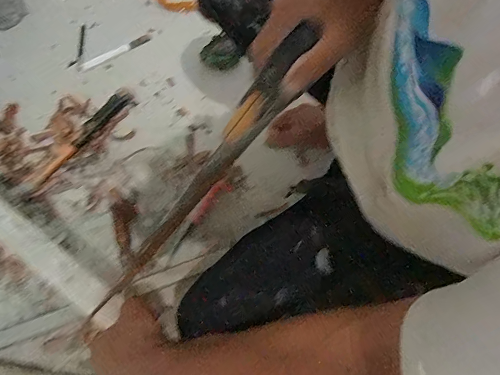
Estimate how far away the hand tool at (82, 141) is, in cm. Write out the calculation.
Edge pixels: (31, 188), (129, 92)
True size across the view: about 28.7 cm
Apparent size = sqrt((129 - 31)^2 + (188 - 92)^2) = 137 px
Focal length: about 360 px
Depth = focal length * true size / apparent size = 360 * 28.7 / 137 = 75.4 cm
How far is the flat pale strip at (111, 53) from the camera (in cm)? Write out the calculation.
Edge pixels: (79, 69), (151, 36)
True size across the view: about 18.7 cm
Apparent size = sqrt((151 - 79)^2 + (69 - 36)^2) = 79 px
Depth = focal length * true size / apparent size = 360 * 18.7 / 79 = 85.2 cm
